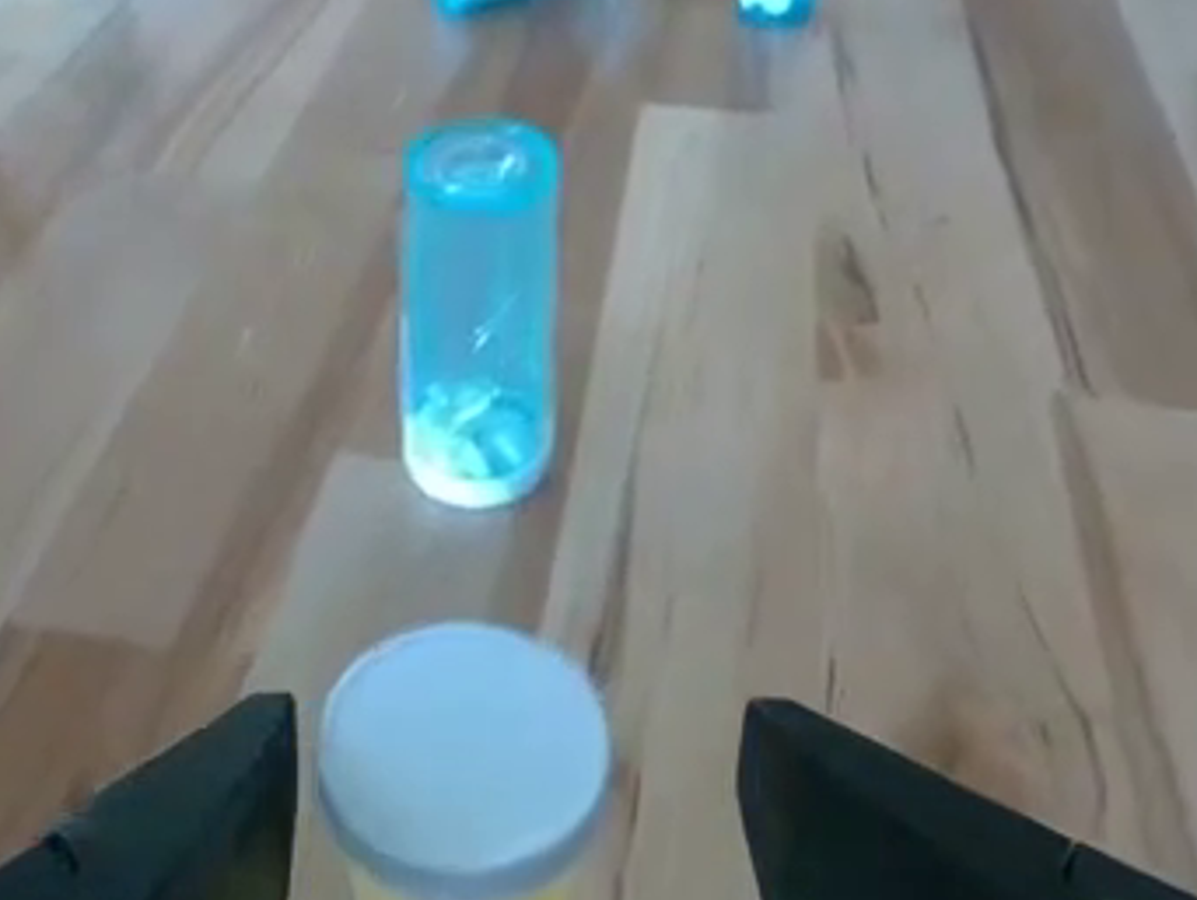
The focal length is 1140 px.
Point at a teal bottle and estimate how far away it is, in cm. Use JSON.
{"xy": [477, 313], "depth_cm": 17.4}
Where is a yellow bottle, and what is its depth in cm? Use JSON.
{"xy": [456, 859], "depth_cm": 9.1}
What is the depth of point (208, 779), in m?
0.084
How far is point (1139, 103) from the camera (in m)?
0.291
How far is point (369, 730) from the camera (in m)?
0.099
